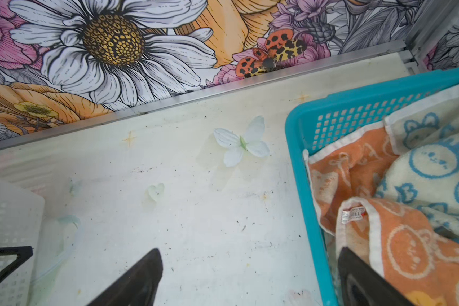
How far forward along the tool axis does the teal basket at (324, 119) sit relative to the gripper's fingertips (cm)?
approximately 18.0 centimeters
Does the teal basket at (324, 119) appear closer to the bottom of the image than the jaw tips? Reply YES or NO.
NO
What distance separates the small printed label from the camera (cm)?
approximately 22.3 centimeters
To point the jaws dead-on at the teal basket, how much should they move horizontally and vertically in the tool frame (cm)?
right 10.7 centimeters / up 1.8 centimeters
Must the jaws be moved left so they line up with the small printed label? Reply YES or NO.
NO
